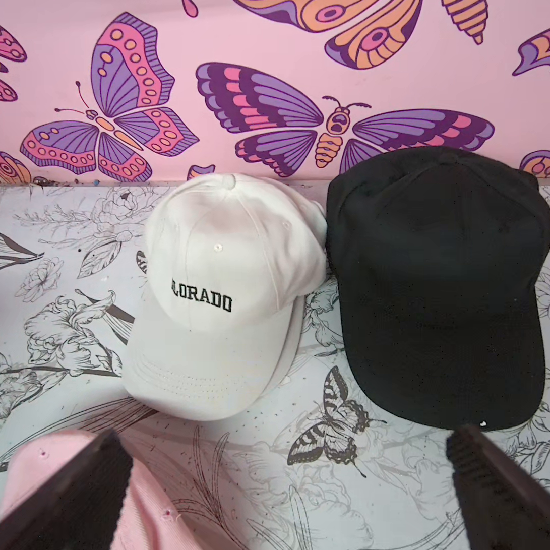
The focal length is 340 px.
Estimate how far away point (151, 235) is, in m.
0.386
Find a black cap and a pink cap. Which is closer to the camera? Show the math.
Black cap: at (441, 221), depth ≈ 26.5 cm
Pink cap: at (151, 539), depth ≈ 23.4 cm
Depths: 23.4 < 26.5
Closer to the camera: pink cap
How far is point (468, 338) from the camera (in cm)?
29.8
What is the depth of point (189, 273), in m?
0.320
